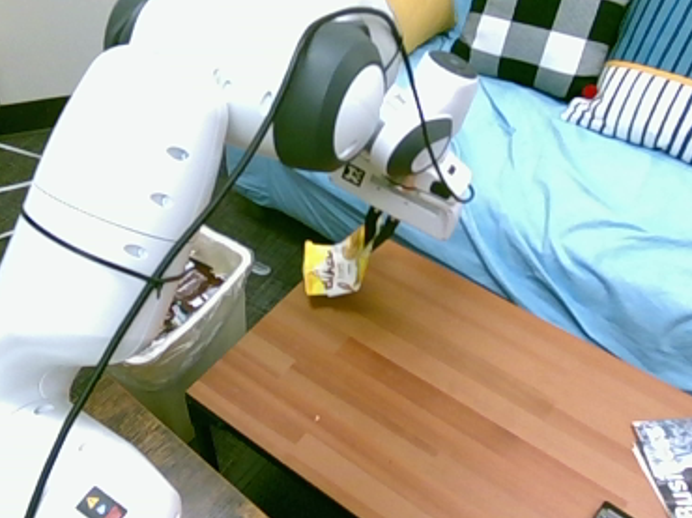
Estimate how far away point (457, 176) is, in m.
0.993
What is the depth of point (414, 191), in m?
1.016
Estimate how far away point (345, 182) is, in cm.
106.9
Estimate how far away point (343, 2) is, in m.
0.550
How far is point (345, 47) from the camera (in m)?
0.479
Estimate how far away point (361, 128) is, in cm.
48.4
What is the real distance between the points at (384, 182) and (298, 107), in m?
0.579
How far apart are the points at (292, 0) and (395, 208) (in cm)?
53.5
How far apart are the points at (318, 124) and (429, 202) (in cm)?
57.5
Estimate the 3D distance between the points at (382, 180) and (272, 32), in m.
0.570
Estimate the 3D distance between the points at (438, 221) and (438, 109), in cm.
20.3
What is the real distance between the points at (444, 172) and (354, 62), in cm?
53.5
